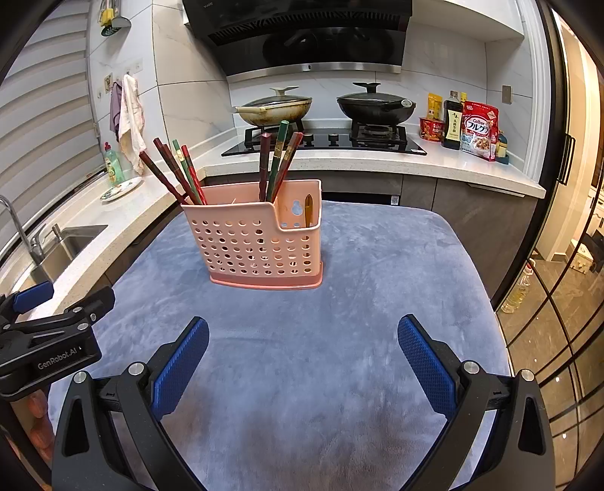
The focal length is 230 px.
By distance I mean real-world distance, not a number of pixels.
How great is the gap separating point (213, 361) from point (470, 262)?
0.455 m

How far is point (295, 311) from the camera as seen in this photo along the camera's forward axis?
0.319m

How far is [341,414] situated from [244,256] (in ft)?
0.774

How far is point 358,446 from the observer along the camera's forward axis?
0.565 feet

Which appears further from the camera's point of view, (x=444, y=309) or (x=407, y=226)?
(x=407, y=226)

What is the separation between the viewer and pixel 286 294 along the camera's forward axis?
1.127ft

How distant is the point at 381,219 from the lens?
1.596 ft

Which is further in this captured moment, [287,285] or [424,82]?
[424,82]

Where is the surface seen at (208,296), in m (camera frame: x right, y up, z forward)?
(-0.150, -0.068, 0.346)

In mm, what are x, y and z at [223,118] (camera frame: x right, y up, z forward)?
(-424, 722, 1049)

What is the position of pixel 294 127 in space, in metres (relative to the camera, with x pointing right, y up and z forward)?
(-0.039, 0.557, 0.925)

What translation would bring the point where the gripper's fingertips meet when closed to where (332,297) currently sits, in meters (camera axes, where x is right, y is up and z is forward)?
(0.041, -0.027, 0.204)

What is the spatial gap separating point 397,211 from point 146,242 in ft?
2.095

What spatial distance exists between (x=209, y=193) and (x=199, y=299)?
0.543 feet

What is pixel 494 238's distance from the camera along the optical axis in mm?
710

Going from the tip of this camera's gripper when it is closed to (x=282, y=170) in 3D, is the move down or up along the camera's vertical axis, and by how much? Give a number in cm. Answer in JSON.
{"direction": "up", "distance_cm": 12.5}

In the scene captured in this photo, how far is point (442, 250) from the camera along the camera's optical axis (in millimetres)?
388

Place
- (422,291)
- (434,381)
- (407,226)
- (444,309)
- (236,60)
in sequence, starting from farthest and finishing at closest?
(236,60) > (407,226) > (422,291) > (444,309) > (434,381)

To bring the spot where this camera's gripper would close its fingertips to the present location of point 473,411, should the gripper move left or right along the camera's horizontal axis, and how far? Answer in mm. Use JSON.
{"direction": "right", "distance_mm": 51}

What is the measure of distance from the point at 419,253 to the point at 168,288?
1.492ft

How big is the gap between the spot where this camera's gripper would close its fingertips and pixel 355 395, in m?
0.159

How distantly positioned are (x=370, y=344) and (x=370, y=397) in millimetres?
70

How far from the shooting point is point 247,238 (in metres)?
0.297

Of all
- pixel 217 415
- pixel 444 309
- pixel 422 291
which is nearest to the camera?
pixel 217 415

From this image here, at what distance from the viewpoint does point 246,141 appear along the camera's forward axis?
893 mm

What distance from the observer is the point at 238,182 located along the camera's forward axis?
0.770 meters

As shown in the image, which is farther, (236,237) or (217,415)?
(236,237)
